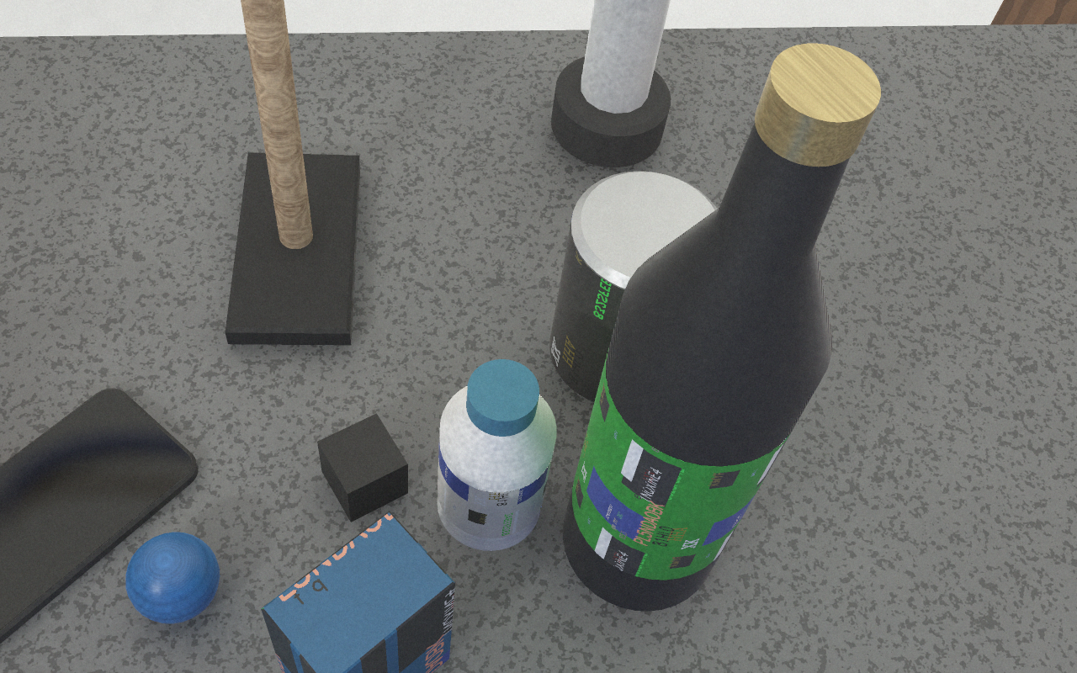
Find the depth of the ball near [172, 578].
(A) 8.8 inches (B) 18.7 inches

B

Which one's further back, the cube near [363, 467] or the bottle near [718, 347]?
(A) the bottle (B) the cube

B

From where this photo was taken, how far away is the surface at [441, 145]?
(A) 26.7 inches (B) 71.6 inches (C) 43.7 inches

A

distance camera the surface at [685, 515]
(A) 17.2 inches (B) 8.7 inches

A

